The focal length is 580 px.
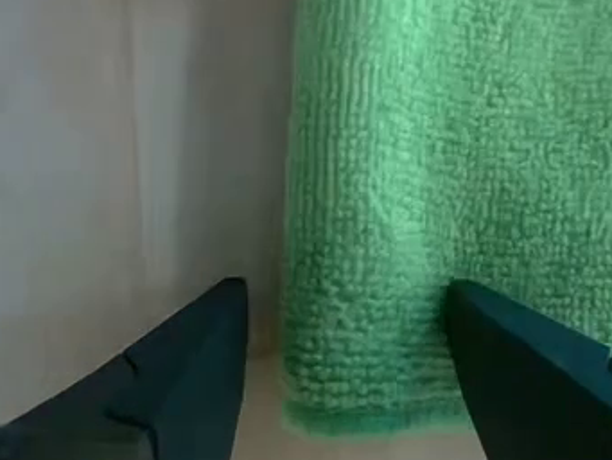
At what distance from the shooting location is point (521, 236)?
0.109m

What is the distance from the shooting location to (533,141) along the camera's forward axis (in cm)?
11.1

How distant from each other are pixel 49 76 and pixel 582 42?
104mm

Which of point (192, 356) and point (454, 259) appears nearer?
point (192, 356)

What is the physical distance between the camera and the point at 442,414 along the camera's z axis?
4.26 inches

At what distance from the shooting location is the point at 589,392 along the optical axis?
0.067 metres

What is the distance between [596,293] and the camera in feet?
0.357

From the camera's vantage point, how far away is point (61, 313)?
0.348 ft

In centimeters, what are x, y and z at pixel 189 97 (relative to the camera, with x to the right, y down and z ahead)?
(-2.3, -2.6, 11.2)

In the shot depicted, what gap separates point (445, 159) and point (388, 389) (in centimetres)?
4.3

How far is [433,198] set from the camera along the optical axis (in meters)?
0.108

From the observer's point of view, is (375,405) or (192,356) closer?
(192,356)

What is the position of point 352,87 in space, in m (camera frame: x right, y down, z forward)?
(0.008, -0.025, 0.101)

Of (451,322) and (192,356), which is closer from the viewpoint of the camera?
(192,356)

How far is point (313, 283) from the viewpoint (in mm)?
102

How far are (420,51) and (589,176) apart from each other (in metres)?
0.040

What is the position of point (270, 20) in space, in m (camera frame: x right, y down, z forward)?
(-0.007, -0.042, 0.115)

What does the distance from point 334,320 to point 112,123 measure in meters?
0.055

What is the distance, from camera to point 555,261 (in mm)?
109

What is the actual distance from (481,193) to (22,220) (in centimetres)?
8.5

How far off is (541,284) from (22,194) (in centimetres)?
9.7
